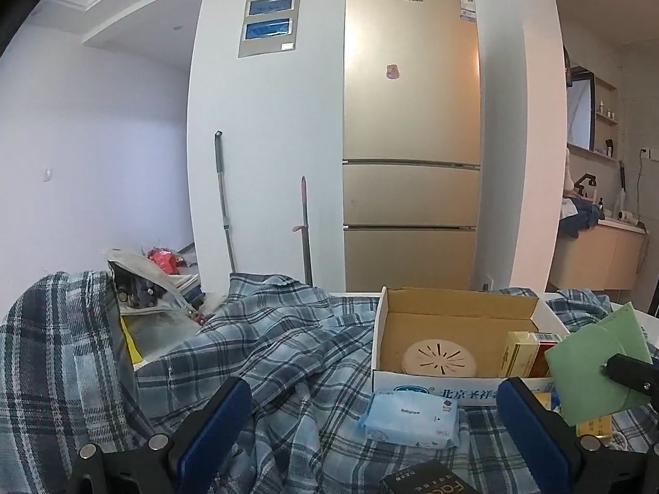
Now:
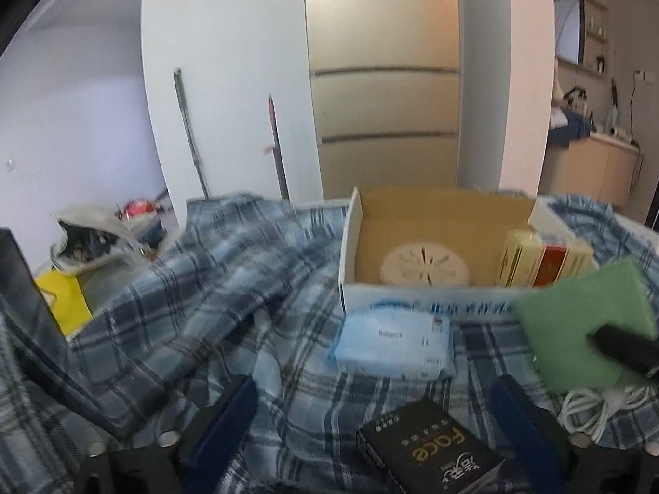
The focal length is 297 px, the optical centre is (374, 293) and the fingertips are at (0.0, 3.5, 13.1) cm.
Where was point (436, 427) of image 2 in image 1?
[442, 480]
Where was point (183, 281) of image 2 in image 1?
[232, 347]
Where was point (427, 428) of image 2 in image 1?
[435, 480]
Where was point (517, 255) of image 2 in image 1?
[516, 351]
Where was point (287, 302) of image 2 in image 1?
[321, 379]
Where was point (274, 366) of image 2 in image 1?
[314, 428]
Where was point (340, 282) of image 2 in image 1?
[372, 368]
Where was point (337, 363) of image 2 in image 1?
[365, 430]
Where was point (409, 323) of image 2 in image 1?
[425, 403]
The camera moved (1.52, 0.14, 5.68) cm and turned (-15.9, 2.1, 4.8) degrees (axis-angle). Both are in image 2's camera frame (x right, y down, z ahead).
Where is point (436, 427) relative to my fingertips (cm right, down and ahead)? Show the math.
Match in image 1: (442, 480)
Lens distortion: too large to triangulate
Depth by eye ≈ 13.9 cm
Right of the camera ≈ 3.2 cm
Down from the camera ≈ 6.9 cm
Offset = (right, down, depth) − fingertips = (3.2, 6.9, 13.9) − (0.0, 3.5, 13.1) = (3.2, 3.4, 0.8) cm
Between the fingers? no
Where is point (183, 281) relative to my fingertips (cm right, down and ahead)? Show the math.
Match in image 1: (232, 347)
Lens distortion: too large to triangulate
Depth by eye ≈ 23.3 cm
Right of the camera ≈ -17.6 cm
Down from the camera ≈ -1.0 cm
Offset = (right, down, depth) − fingertips = (-17.6, -1.0, 23.3) − (0.0, 3.5, 13.1) = (-17.6, -4.5, 10.2) cm
Between the fingers? no
